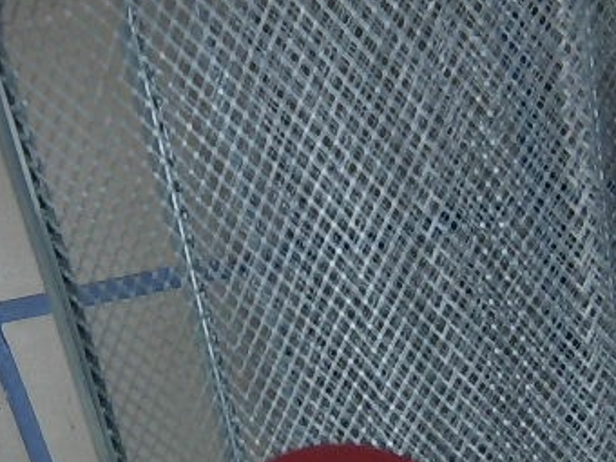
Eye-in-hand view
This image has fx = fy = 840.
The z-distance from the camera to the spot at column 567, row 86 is 31 centimeters.
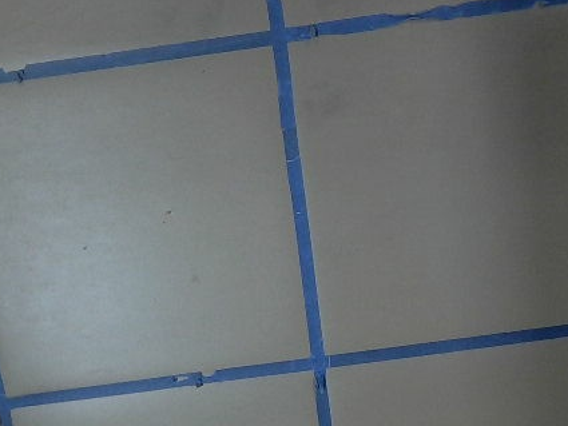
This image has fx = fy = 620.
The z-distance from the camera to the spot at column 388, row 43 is 43 centimeters.
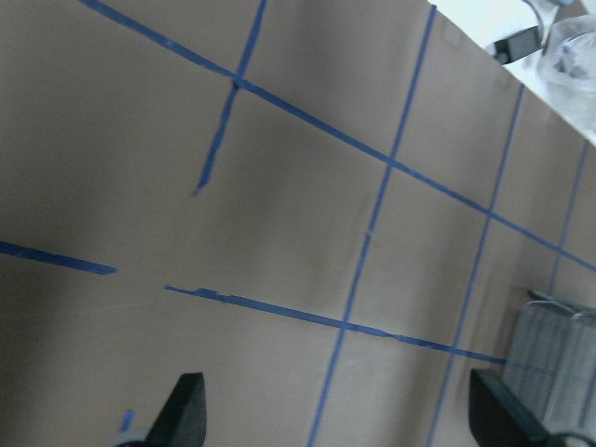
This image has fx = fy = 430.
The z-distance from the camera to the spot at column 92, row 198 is 42 centimeters.
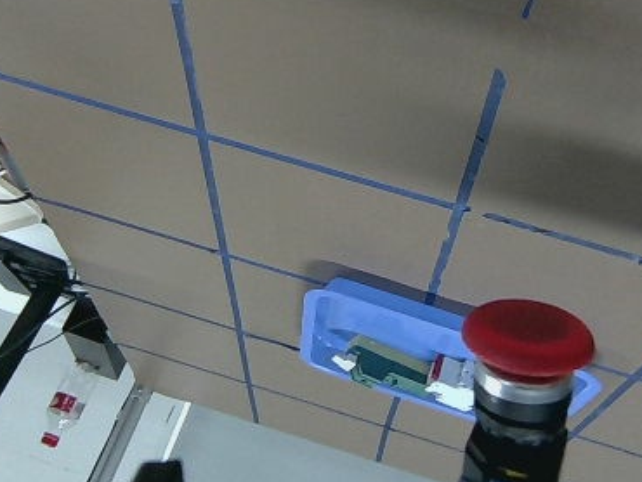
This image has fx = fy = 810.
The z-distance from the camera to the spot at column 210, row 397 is 148 centimeters.
